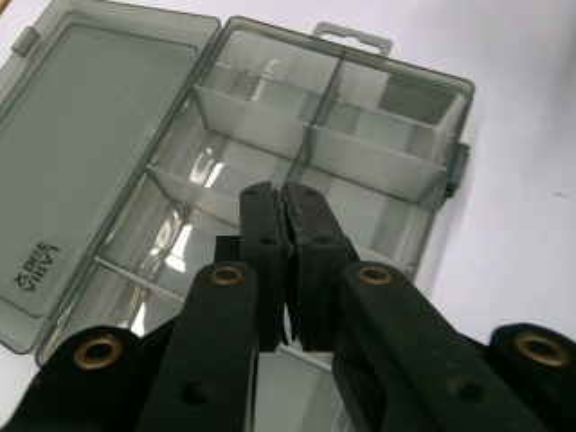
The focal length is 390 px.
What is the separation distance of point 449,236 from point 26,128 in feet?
0.84

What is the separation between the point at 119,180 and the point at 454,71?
208mm

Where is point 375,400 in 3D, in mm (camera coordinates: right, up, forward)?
(15, -32, 69)

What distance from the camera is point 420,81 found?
0.20 meters

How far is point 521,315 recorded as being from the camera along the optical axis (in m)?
0.20

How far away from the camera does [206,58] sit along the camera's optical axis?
200 mm

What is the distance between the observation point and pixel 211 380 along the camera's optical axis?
0.05 m

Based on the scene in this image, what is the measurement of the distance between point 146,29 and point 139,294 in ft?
0.58

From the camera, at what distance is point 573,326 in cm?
19.6

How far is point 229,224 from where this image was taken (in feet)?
0.69

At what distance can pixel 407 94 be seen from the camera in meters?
0.21

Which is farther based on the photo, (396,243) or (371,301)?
(396,243)

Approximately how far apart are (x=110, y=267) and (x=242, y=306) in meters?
0.12

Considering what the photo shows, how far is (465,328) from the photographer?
196 mm

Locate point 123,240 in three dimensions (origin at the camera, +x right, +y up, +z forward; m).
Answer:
(-0.091, -0.013, 0.207)

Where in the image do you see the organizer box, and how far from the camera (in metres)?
[249, 152], 0.226 metres

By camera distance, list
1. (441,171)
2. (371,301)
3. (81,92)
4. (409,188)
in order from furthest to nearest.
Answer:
(81,92), (409,188), (441,171), (371,301)

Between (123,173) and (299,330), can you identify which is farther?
(123,173)
